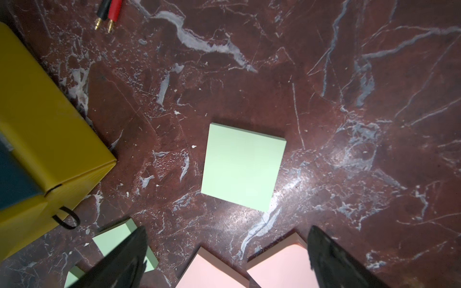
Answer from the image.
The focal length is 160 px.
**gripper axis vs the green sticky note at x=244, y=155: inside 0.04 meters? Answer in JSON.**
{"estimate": true}

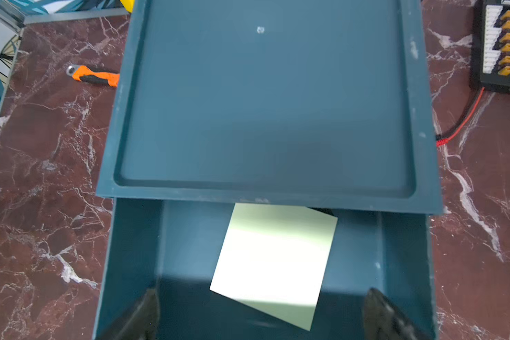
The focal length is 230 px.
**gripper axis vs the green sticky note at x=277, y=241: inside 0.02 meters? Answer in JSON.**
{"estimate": false}

